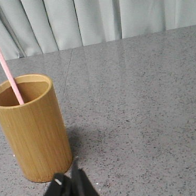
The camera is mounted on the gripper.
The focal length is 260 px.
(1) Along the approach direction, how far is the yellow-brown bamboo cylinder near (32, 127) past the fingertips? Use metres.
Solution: 0.189 metres
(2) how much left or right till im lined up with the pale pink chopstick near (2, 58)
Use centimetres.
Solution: Left: 8.6 centimetres
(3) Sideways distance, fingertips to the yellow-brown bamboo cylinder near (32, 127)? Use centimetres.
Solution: Left: 4.3 centimetres
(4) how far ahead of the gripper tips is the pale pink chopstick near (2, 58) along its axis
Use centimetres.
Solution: 24.5 centimetres
